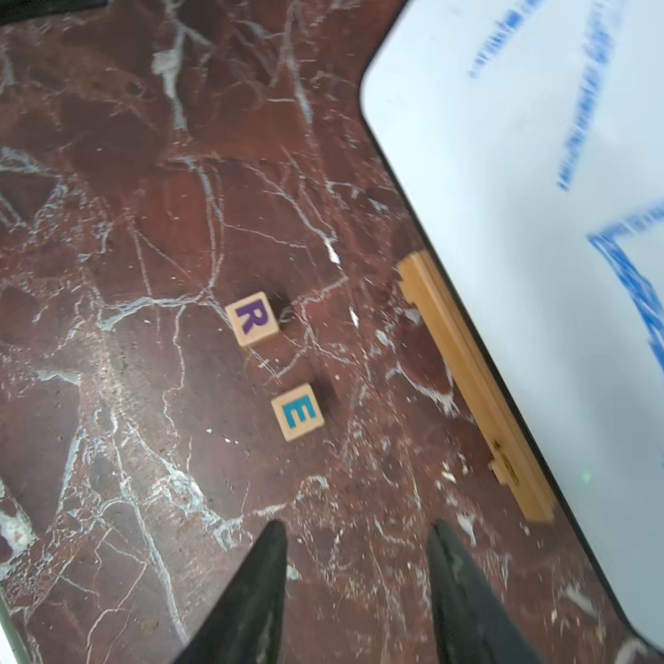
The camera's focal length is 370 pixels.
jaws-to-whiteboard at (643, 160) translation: 13 cm to the right / 8 cm up / 12 cm forward
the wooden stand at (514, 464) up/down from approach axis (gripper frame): 10 cm down
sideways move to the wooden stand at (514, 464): 11 cm to the right
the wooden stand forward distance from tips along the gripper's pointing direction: 13 cm
